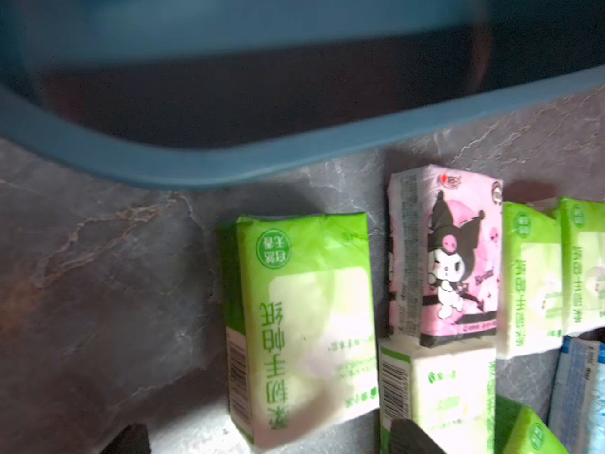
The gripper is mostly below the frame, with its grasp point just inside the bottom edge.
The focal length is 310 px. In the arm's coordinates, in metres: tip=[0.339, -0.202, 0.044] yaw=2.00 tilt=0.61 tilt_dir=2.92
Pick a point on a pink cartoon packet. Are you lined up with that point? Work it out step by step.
Pink cartoon packet: at (446, 258)
Going straight down, the gripper lands at: (262, 427)
Offset right in the image ≈ 0.082 m
Offset up in the image ≈ 0.053 m
Image right, in the arm's axes = (cos(yaw), sin(yaw)) = (cos(2.00), sin(2.00)) = (-0.416, 0.909)
Image up, in the arm's axes = (-sin(yaw), cos(yaw)) = (-0.909, -0.416)
Move = offset right × image right + offset up × image up = 0.082 × (-0.416, 0.909) + 0.053 × (-0.909, -0.416) = (-0.082, 0.052) m
Goal = tip + move = (0.339, -0.202) + (-0.082, 0.052) = (0.257, -0.150) m
Distance to move = √((-0.082)² + 0.052²) = 0.097 m
Lined up (within 0.02 m)? 0.097 ≥ 0.02, so no
